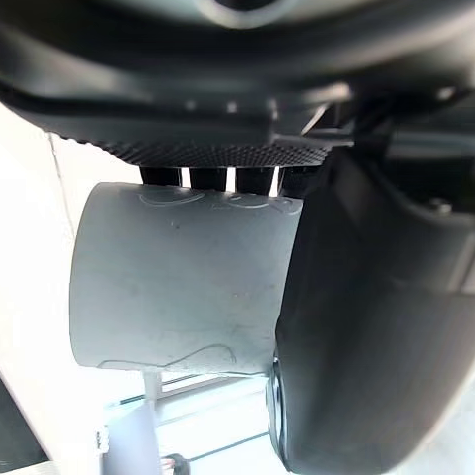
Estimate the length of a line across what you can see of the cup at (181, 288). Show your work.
Actual size ≈ 5.5 cm
Endpoints: (174, 371), (190, 190)
Size in pixels = √((190 − 174)² + (371 − 190)²) = 182 px
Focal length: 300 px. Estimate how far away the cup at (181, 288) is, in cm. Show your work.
Depth = focal length × actual size / size in pixels = 300 × 5.5 / 182 = 9.1 cm
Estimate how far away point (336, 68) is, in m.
0.042
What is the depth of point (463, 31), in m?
0.036
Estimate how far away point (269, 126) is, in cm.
5.1
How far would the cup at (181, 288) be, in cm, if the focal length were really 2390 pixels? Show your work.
Depth = focal length × actual size / size in pixels = 2390 × 5.5 / 182 = 72.2 cm
